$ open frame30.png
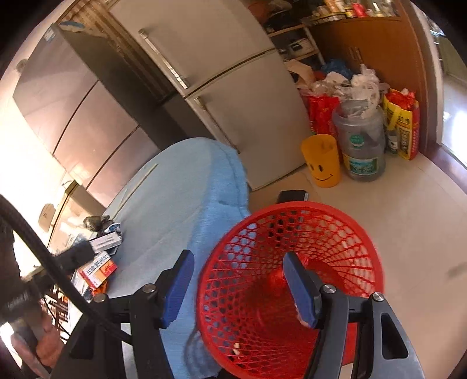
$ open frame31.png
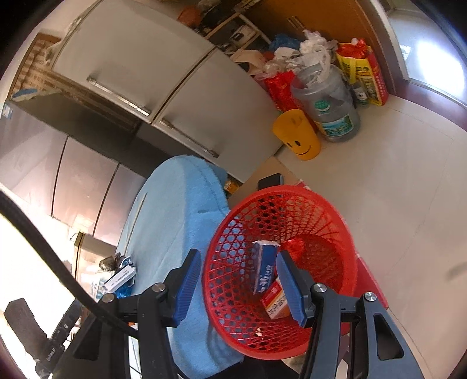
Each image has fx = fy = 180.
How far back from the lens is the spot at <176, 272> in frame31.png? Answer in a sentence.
In camera coordinates, the spot at <176, 272> in frame31.png has a depth of 87 millimeters.
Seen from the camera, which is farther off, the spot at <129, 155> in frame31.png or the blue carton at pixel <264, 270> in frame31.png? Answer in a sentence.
Ranking the spot at <129, 155> in frame31.png and the blue carton at pixel <264, 270> in frame31.png by depth, the farther comes out as the spot at <129, 155> in frame31.png.
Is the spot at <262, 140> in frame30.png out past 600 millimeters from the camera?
Yes.
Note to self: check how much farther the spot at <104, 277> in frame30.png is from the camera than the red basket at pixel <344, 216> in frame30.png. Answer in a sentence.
Depth-wise, the spot at <104, 277> in frame30.png exceeds the red basket at pixel <344, 216> in frame30.png by 86 millimeters.
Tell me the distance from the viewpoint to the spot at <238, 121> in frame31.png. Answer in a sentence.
Seen from the camera, the spot at <238, 121> in frame31.png lies at a depth of 869 millimeters.
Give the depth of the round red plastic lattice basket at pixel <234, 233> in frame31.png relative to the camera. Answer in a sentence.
As far as I can tell, the round red plastic lattice basket at pixel <234, 233> in frame31.png is 312 millimeters from the camera.
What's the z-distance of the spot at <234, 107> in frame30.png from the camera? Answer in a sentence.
Looking through the camera, the spot at <234, 107> in frame30.png is about 746 millimeters away.
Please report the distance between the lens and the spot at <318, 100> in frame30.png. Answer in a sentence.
The camera is separated from the spot at <318, 100> in frame30.png by 722 millimeters.
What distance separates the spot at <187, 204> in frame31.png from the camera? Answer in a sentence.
Relative to the camera, the spot at <187, 204> in frame31.png sits at a depth of 327 millimeters.
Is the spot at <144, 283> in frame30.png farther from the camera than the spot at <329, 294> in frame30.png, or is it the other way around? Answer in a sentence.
Of the spot at <144, 283> in frame30.png and the spot at <329, 294> in frame30.png, the one farther from the camera is the spot at <144, 283> in frame30.png.
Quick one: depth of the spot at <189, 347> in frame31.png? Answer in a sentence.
As far as I can tell, the spot at <189, 347> in frame31.png is 200 millimeters from the camera.
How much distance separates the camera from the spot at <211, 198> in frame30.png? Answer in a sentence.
The distance between the camera and the spot at <211, 198> in frame30.png comes out to 277 millimeters.
